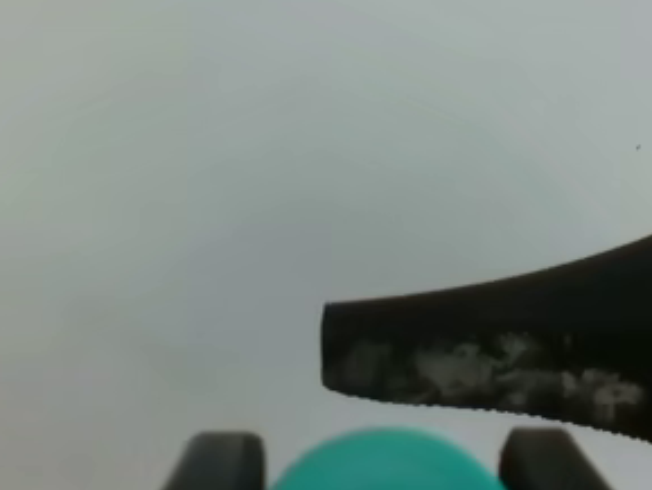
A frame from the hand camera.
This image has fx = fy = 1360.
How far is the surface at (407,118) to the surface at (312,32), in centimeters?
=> 5.2 cm.
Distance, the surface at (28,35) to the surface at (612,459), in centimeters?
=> 25.3 cm.
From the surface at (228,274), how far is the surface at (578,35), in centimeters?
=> 21.1 cm.
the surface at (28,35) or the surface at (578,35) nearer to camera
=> The surface at (28,35).
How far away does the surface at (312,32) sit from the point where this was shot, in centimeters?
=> 53.5 cm.
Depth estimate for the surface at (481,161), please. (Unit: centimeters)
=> 52.1 cm.
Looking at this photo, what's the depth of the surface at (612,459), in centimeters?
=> 46.0 cm.
